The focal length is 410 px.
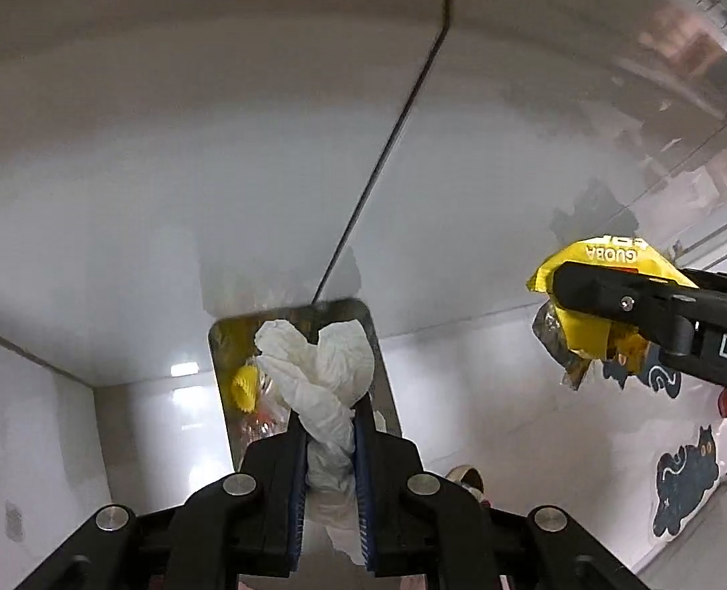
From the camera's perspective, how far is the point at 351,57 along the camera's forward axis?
0.163 m

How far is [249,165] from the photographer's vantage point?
8.59 inches

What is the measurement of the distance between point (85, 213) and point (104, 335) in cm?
25.0

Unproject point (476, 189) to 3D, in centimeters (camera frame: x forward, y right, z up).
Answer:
(31.6, 9.2, 8.5)

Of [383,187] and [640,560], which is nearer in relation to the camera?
[383,187]

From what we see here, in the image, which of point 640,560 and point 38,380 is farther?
point 640,560

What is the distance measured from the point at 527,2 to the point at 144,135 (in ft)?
0.633

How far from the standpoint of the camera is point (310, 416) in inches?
3.67

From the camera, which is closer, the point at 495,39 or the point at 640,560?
the point at 495,39

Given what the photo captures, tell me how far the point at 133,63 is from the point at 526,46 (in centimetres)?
18.7

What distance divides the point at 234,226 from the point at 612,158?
0.332 m

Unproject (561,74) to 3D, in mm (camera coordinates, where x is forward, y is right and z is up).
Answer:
(199, 120, 130)

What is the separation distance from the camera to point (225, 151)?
0.201 m

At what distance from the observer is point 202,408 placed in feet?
2.275

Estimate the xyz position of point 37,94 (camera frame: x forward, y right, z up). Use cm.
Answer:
(11.7, -13.4, 8.6)

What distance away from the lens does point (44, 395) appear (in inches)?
15.81

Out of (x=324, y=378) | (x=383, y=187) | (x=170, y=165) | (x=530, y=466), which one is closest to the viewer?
(x=324, y=378)

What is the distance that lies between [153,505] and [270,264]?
0.564 m

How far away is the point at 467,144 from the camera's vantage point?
252 mm

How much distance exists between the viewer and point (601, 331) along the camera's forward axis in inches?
5.56

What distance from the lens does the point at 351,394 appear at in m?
0.109

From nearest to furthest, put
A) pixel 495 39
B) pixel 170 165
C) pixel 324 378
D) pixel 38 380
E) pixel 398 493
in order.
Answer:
pixel 398 493, pixel 324 378, pixel 495 39, pixel 170 165, pixel 38 380

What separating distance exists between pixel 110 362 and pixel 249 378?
0.766ft
